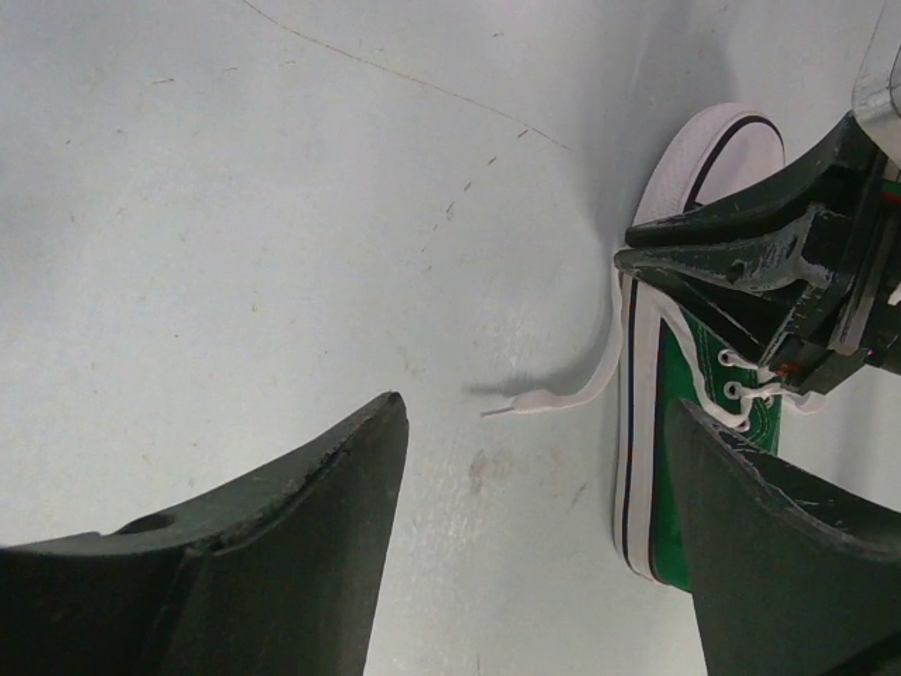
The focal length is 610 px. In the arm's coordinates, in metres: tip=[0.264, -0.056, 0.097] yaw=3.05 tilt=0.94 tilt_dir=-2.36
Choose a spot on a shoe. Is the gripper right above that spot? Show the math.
Shoe: at (679, 365)
Spot straight below the gripper: (364, 347)
Offset right in the image ≈ 0.148 m
Offset up in the image ≈ -0.027 m
Image right, in the arm's axes = (cos(yaw), sin(yaw)) = (cos(3.05), sin(3.05)) = (-0.996, 0.091)
Image up, in the arm's axes = (-sin(yaw), cos(yaw)) = (-0.091, -0.996)
Move = offset right × image right + offset up × image up = 0.148 × (-0.996, 0.091) + (-0.027) × (-0.091, -0.996) = (-0.145, 0.040) m
Target = tip + move = (0.264, -0.056) + (-0.145, 0.040) = (0.119, -0.016) m
Length of the move = √((-0.145)² + 0.040²) = 0.150 m
Lined up (within 0.02 m)? 0.150 ≥ 0.02, so no
